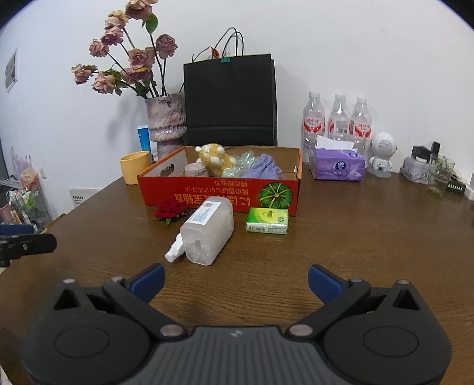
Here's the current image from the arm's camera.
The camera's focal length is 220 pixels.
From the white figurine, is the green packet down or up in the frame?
down
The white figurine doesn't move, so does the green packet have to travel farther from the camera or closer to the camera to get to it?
farther
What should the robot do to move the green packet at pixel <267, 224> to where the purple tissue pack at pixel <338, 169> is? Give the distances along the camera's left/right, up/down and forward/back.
20.7 centimetres to the right, 12.9 centimetres up, 16.3 centimetres forward
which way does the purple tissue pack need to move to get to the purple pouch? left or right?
left
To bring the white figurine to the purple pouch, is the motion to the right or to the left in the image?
left
